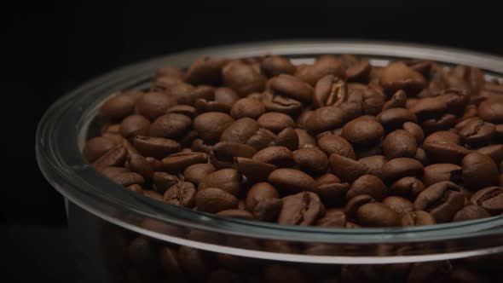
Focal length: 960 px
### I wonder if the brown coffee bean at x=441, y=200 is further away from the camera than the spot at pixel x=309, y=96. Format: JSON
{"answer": false}

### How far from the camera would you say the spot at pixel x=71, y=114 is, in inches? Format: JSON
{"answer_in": 10.1}

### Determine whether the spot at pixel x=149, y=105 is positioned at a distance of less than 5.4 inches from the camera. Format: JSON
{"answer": false}

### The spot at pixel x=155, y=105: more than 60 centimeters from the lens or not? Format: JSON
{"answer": false}

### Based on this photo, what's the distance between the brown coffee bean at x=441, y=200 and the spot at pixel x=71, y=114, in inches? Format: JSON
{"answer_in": 4.1}

